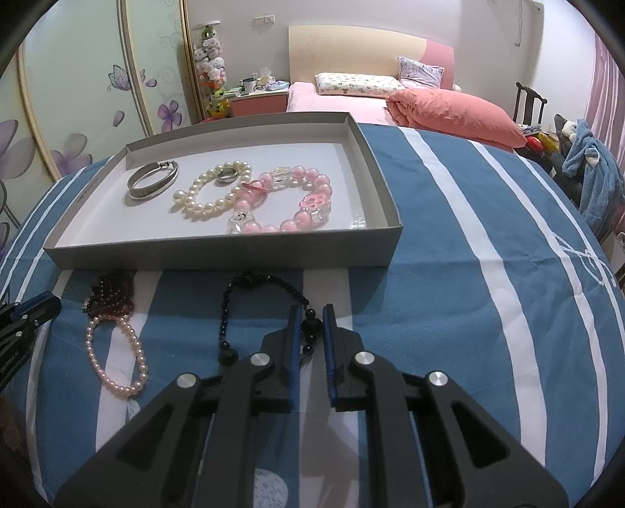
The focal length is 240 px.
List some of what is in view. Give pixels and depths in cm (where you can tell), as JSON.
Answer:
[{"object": "wardrobe", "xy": [78, 98]}, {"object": "bed", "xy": [391, 102], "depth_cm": 116.5}, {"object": "black bead bracelet", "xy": [250, 284]}]

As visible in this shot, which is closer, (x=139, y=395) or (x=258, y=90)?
(x=139, y=395)

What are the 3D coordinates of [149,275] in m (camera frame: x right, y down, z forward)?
(-0.120, 0.015, 0.148)

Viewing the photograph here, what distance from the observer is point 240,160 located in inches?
9.45

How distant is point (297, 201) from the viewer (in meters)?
0.188

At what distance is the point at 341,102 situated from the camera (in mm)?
1286

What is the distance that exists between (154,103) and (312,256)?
177.7 centimetres

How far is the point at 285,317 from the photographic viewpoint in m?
0.131

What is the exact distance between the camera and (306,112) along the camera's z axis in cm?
25.5

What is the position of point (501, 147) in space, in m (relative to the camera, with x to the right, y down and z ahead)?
(0.976, -0.555, 0.852)

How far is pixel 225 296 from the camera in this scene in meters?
0.137

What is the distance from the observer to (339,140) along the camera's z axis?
262mm

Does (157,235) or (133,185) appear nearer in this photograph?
(157,235)

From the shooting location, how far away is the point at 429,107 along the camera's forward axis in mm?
822

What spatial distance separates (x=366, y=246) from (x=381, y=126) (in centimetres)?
26.4

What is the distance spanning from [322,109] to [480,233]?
1307 millimetres

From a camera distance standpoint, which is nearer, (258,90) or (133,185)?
(133,185)

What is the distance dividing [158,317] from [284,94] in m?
1.872
